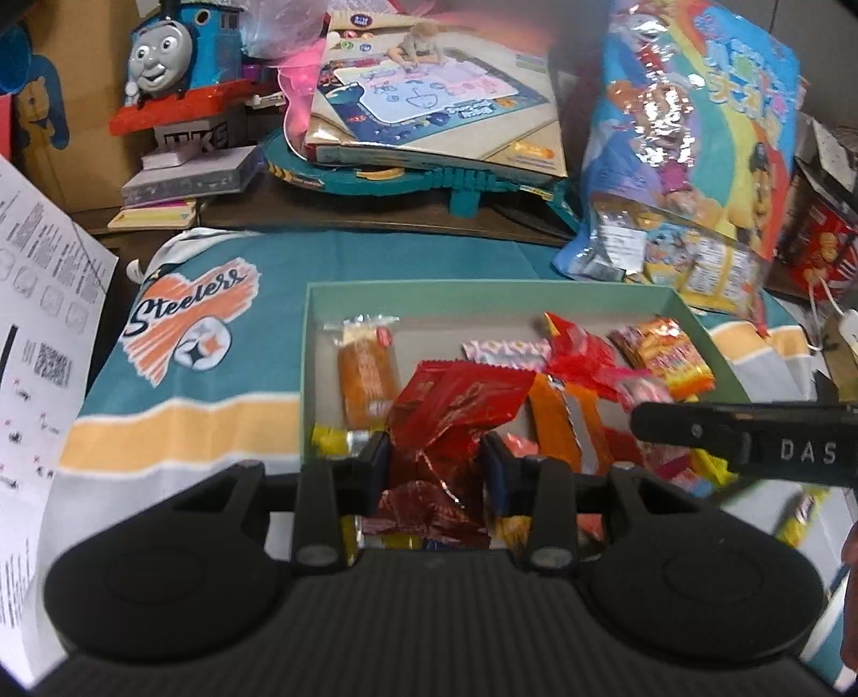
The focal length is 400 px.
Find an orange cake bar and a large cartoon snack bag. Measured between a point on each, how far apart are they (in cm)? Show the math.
Orange cake bar: at (367, 378), depth ≈ 27.8 cm
Large cartoon snack bag: at (690, 150), depth ≈ 37.7 cm
Difference across the image ≈ 45.3 cm
Depth difference = 37.7 − 27.8 = 9.9 cm
Total distance = √(difference across the image² + depth difference²) = √(45.3² + 9.9²) = 46.4 cm
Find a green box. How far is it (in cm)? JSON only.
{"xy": [482, 286], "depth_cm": 33.9}
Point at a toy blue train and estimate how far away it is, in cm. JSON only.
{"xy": [170, 58], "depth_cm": 29.3}
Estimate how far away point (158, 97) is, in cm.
33.4
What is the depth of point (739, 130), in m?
0.35
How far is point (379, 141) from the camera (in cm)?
39.6
